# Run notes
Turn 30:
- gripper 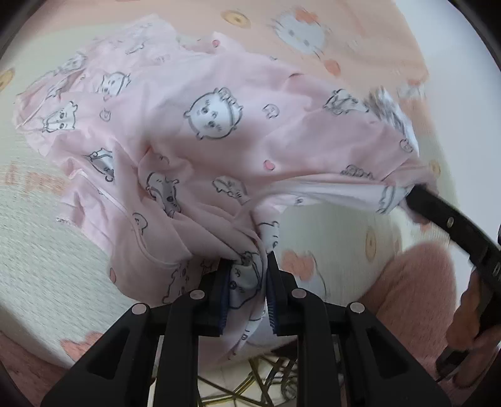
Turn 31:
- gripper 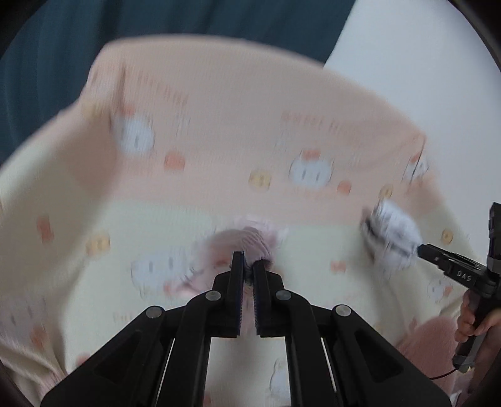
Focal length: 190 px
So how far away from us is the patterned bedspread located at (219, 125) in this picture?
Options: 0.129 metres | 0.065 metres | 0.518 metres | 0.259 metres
0.518 metres
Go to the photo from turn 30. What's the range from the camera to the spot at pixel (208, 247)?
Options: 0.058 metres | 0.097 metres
0.097 metres
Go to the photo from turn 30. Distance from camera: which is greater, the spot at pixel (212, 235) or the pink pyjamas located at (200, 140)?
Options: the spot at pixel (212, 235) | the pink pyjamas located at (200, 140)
the pink pyjamas located at (200, 140)
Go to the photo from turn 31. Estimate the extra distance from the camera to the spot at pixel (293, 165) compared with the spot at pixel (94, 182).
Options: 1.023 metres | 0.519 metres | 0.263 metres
0.263 metres
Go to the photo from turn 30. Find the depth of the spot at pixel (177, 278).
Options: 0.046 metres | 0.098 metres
0.098 metres
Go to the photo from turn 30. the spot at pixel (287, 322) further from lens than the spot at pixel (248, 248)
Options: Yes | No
No
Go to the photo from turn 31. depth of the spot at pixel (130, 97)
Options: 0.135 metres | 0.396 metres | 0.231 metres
0.396 metres
